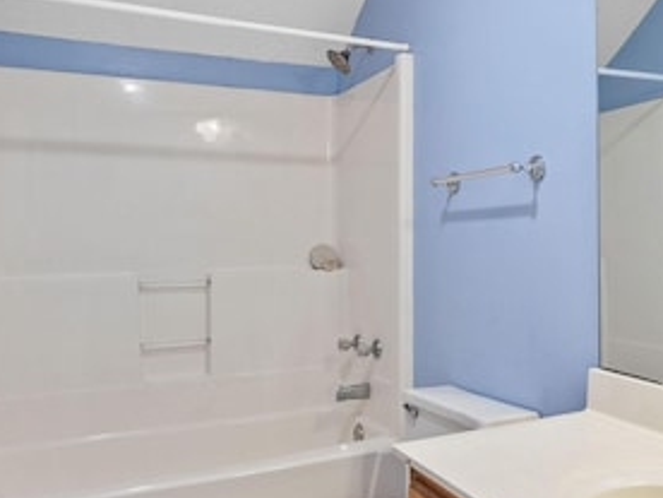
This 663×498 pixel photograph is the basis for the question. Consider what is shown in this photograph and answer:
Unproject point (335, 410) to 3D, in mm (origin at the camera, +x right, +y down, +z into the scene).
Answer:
(39, 724, 3153)

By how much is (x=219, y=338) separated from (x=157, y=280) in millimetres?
361

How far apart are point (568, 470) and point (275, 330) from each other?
2.07 meters

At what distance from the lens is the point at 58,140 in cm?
301

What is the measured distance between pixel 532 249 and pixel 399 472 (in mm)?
990

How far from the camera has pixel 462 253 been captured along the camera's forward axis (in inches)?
87.4

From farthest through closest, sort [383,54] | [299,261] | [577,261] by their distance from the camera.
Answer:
[299,261]
[383,54]
[577,261]

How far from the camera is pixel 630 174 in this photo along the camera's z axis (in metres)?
1.52

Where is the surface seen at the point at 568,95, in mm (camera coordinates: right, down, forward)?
(625, -405, 1712)

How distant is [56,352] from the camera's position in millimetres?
2931

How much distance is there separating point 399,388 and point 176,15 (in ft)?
4.99

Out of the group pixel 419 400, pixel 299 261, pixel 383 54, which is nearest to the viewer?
pixel 419 400

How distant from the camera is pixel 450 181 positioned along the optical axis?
221 cm

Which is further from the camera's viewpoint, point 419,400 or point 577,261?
point 419,400

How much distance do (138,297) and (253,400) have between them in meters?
0.66

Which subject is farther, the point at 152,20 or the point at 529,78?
the point at 152,20

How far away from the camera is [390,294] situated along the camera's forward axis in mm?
2722

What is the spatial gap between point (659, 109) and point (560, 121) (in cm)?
32

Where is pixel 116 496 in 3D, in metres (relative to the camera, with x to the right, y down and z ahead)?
(-0.62, 0.74, 2.23)

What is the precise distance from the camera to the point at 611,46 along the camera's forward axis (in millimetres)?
1549

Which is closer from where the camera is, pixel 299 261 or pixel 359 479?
pixel 359 479

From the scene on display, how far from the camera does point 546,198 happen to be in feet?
5.90

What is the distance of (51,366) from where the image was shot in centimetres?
292
